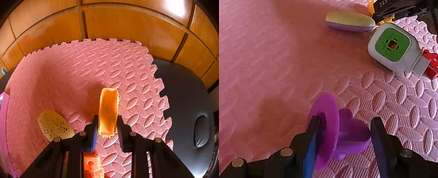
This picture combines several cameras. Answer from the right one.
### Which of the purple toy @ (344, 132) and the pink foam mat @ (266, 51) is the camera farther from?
The pink foam mat

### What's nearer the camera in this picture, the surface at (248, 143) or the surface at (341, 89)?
The surface at (248, 143)

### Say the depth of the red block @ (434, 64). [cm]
19.2 cm

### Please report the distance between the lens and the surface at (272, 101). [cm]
15.9 cm

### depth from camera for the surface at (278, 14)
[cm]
25.9 cm

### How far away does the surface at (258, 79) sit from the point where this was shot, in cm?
17.4 cm

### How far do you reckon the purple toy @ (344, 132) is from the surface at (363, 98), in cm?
6.9 cm

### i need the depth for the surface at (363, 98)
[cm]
17.1 cm

